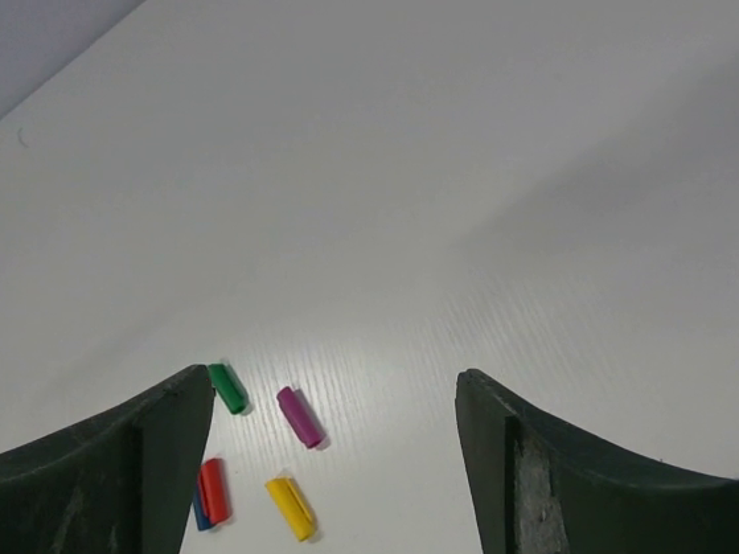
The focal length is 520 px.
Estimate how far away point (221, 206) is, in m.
0.41
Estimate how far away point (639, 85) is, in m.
0.29
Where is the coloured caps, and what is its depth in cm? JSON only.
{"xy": [300, 417], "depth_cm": 32.8}
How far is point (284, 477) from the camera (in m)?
0.33
